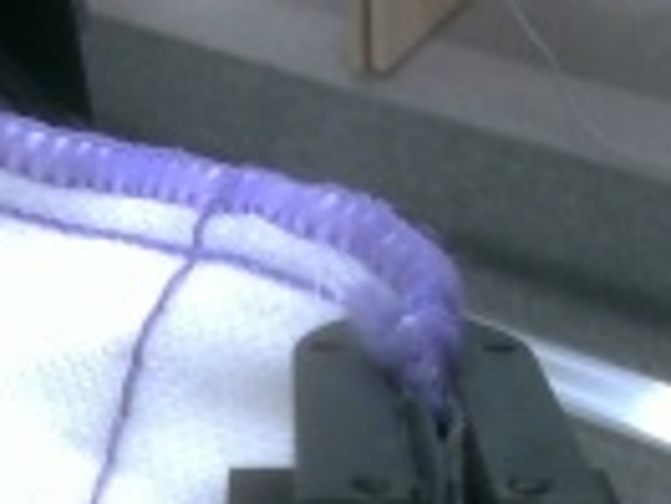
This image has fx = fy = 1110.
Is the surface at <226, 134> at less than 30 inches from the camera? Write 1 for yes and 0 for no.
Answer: 0
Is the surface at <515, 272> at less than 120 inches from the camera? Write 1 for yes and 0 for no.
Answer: 1
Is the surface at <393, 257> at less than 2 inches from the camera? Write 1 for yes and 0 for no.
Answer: 0
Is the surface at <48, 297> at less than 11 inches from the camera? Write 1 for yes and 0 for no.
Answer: 1
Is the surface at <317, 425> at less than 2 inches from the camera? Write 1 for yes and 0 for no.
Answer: 0
